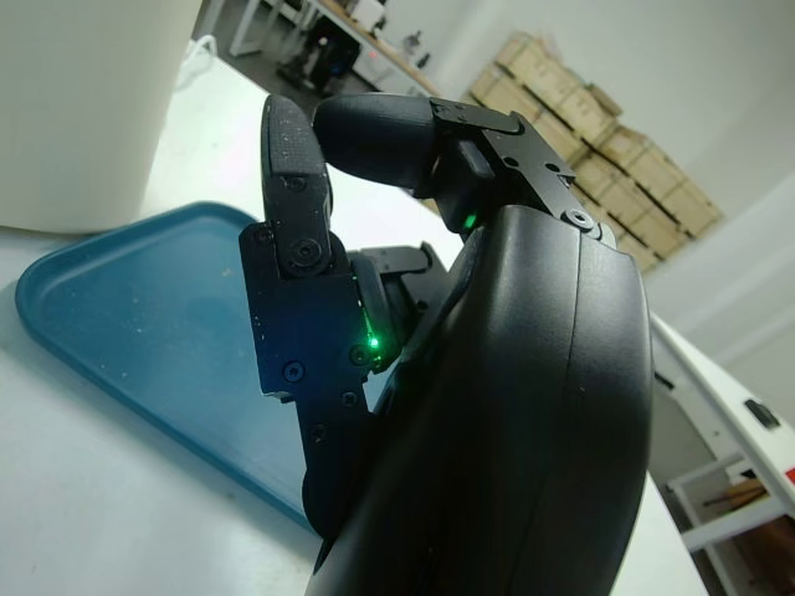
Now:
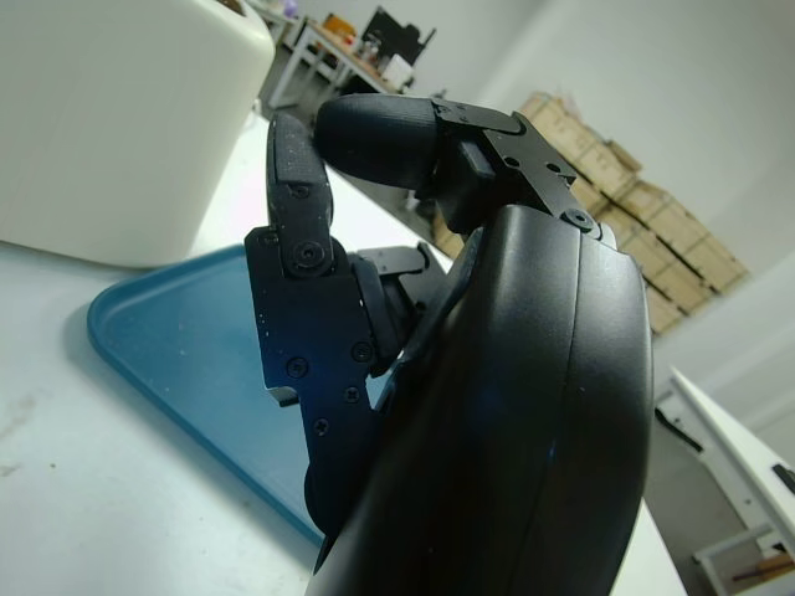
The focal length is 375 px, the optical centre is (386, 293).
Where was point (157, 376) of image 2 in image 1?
[110, 361]
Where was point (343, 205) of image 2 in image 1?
hidden
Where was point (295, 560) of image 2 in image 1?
[289, 551]
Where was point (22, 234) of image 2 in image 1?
out of view
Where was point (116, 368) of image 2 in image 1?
[58, 354]
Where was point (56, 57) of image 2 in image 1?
out of view
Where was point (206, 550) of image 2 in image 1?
[186, 553]
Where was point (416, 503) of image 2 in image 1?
on the gripper
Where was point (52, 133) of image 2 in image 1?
out of view
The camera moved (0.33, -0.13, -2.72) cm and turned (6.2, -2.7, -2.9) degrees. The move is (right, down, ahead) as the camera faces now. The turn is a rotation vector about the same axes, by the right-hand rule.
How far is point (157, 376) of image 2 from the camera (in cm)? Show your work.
Same point in image 1: (110, 361)
Lens distortion: small
Corrected for the turn = (110, 361) rotated by (-6.2, 2.7, 2.9) degrees = (126, 387)
Disparity in x = 126 - 157 = -31 px
Pixels from centre = 126 - 386 = -260 px
Depth = (focal length × move right - pixels from centre × move ahead) / disparity = (375 × 0.33 - (-260) × (-2.72)) / (-31) = (123.75 - 707.2) / (-31) = -583.45 / (-31) = 18.8 cm
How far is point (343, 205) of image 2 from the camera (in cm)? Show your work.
Same point in image 1: hidden, so can't triangulate
Depth ≈ 46.0 cm
